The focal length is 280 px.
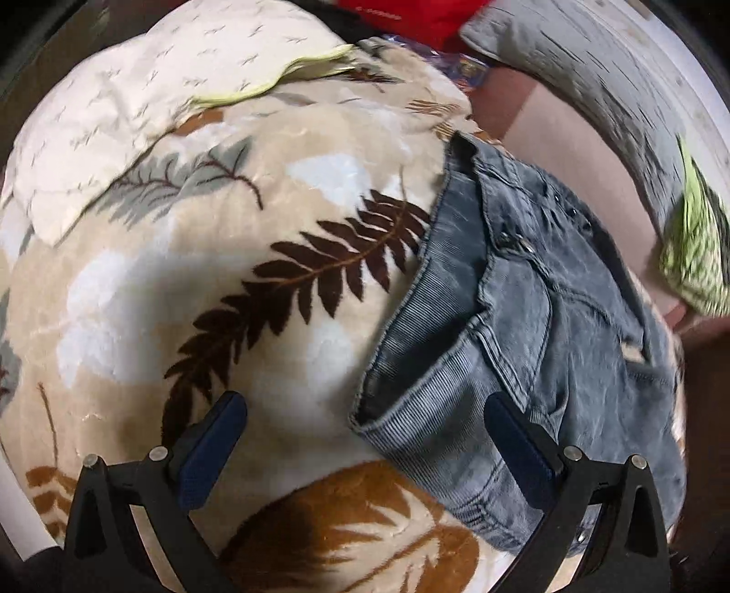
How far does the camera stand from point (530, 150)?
408 mm

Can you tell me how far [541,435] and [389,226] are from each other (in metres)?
0.14

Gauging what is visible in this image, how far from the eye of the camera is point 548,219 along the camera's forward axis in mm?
229

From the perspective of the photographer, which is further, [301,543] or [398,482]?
[398,482]

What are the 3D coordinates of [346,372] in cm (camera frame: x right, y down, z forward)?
(-0.7, 2.5, 11.6)

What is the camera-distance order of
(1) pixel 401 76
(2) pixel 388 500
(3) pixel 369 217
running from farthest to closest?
(1) pixel 401 76
(3) pixel 369 217
(2) pixel 388 500

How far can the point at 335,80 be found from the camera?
0.917 feet

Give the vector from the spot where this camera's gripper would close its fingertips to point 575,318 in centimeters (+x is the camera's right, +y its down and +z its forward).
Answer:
(16.3, -3.1, 4.2)

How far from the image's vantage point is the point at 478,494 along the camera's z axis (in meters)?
0.10

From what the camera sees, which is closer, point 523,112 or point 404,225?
point 404,225

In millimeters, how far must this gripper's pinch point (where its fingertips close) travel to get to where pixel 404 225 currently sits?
101

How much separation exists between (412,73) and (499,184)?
0.34 metres

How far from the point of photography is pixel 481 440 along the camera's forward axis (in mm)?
108

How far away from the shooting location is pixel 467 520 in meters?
0.10

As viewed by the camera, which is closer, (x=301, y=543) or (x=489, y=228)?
(x=301, y=543)

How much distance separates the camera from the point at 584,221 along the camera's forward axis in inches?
11.36

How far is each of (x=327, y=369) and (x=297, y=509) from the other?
60 millimetres

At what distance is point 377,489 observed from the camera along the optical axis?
10.0 centimetres

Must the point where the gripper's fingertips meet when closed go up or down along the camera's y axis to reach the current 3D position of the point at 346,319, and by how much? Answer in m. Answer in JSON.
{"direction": "up", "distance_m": 0.032}

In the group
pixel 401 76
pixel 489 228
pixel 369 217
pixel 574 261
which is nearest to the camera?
pixel 369 217

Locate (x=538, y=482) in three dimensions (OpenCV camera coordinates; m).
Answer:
(0.052, 0.051, 0.061)

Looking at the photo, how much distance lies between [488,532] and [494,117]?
1.985ft

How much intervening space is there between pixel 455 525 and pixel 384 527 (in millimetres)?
36

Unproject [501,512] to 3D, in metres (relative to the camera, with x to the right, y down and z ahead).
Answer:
(0.065, 0.095, 0.097)

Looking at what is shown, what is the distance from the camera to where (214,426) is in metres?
0.08

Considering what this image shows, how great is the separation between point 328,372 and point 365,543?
0.07 metres

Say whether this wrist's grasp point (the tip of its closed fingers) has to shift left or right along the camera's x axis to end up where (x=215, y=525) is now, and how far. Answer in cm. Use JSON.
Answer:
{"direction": "left", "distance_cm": 5.7}
